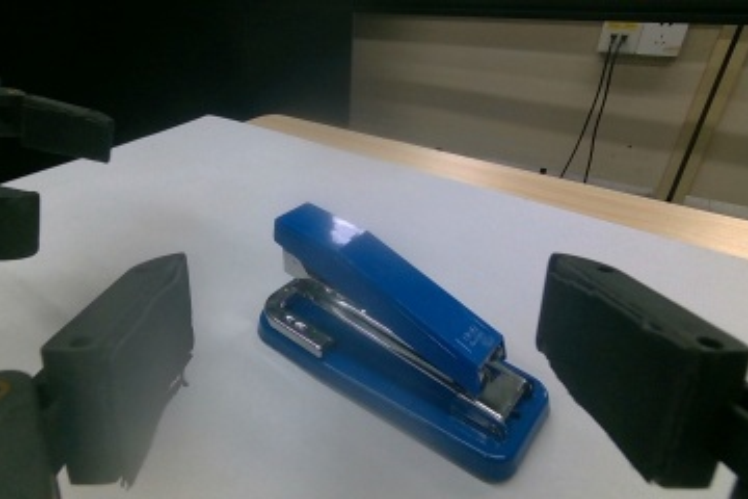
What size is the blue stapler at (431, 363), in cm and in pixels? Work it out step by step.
True span ≈ 12.9 cm
Endpoints: (285, 266), (535, 433)
Apparent span = √((535 - 285)² + (433 - 266)²) = 301 px
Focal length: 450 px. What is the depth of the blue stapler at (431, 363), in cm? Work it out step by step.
Depth = focal length · true span / apparent span = 450 · 12.9 / 301 = 19.3 cm
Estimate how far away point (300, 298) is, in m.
0.221
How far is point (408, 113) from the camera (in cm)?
154.8
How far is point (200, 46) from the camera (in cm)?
90.7
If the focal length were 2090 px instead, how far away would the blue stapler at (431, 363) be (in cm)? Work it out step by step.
Depth = focal length · true span / apparent span = 2090 · 12.9 / 301 = 89.6 cm
